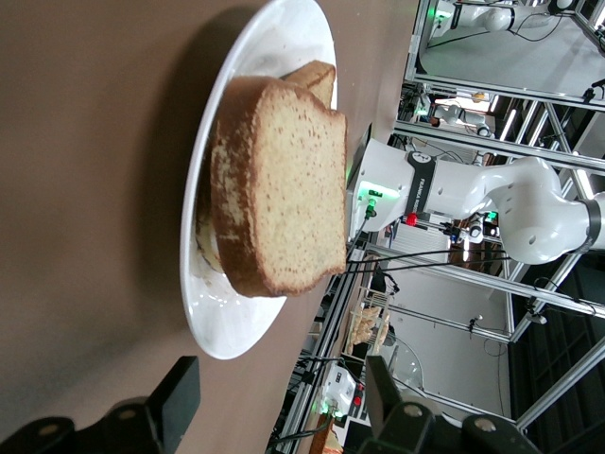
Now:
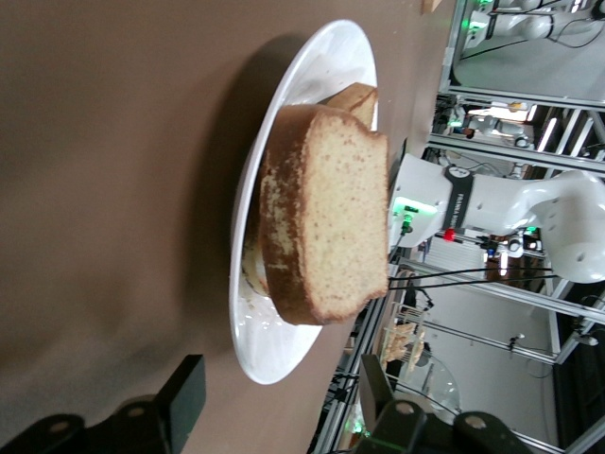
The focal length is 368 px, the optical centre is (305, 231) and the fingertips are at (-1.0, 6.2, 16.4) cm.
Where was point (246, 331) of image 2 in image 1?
[201, 306]
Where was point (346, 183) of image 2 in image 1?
[301, 157]
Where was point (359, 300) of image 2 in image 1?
[315, 275]
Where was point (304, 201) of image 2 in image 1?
[255, 172]
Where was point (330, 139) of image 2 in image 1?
[283, 112]
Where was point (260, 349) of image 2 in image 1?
[217, 325]
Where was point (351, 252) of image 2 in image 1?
[306, 226]
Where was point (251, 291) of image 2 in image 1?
[209, 268]
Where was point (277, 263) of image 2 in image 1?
[228, 234]
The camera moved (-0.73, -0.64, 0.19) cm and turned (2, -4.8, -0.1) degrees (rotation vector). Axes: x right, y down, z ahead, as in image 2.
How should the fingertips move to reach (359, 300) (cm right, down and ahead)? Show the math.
Match in image 1: (315, 275)
Lens distortion: small
Without the rotation = (315, 275) rotated by (-2, 4.8, 0.1) degrees = (346, 288)
Disparity in x = 346 − 359 = -13 px
Pixels from centre = 346 − 305 = 41 px
Depth = (focal length × move right − pixels from centre × move ahead) / disparity = (368 × (-0.73) − 41 × 0.19) / (-13) = (-268.64 − 7.79) / (-13) = -276.43 / (-13) = 21.3 cm
Right of the camera = (x − centre x) × depth / focal length = (359 − 305) × 21.3 / 368 = 3.1 cm
Down from the camera = (y − centre y) × depth / focal length = (300 − 231) × 21.3 / 368 = 4.0 cm
Offset = (right, down, depth) − fingertips = (3.1, 4.0, 21.3) − (-1.0, 6.2, 16.4) = (4.1, -2.2, 4.9) cm
If I closed now, would that point be between the fingertips? no
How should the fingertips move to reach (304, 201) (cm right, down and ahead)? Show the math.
Match in image 1: (255, 172)
Lens distortion: small
Without the rotation = (255, 172) rotated by (-2, 4.8, 0.1) degrees = (286, 185)
Disparity in x = 286 − 304 = -18 px
Pixels from centre = 286 − 305 = -19 px
Depth = (focal length × move right − pixels from centre × move ahead) / disparity = (368 × (-0.73) − (-19) × 0.19) / (-18) = (-268.64 − (-3.61)) / (-18) = -265.03 / (-18) = 14.7 cm
Right of the camera = (x − centre x) × depth / focal length = (304 − 305) × 14.7 / 368 = 0.0 cm
Down from the camera = (y − centre y) × depth / focal length = (201 − 231) × 14.7 / 368 = -1.2 cm
Offset = (right, down, depth) − fingertips = (0.0, -1.2, 14.7) − (-1.0, 6.2, 16.4) = (1.0, -7.4, -1.7) cm
If I closed now, would that point be between the fingertips? no
